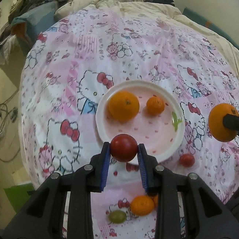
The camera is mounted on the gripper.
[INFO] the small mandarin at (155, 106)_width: 44 mm
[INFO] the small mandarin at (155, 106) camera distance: 244 mm
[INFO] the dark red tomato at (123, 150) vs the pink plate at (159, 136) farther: the pink plate
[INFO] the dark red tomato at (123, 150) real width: 29 mm
